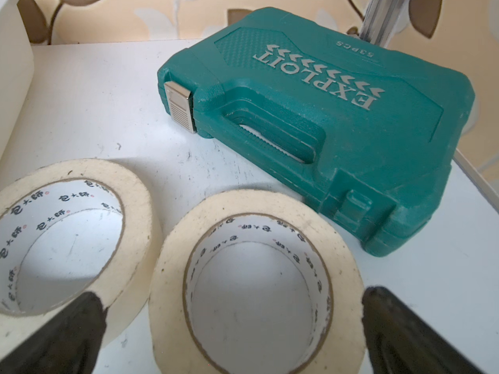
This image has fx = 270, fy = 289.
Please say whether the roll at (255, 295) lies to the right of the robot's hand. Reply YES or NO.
YES
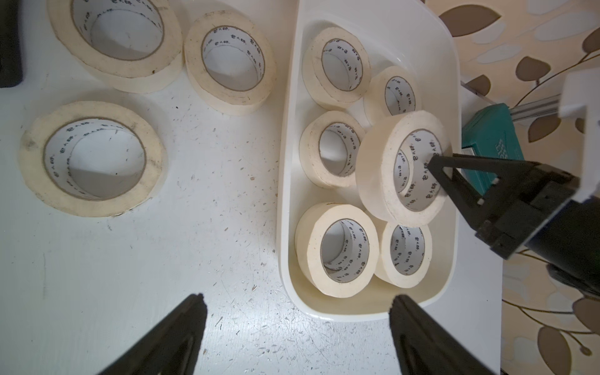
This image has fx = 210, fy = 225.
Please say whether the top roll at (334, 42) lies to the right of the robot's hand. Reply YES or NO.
YES
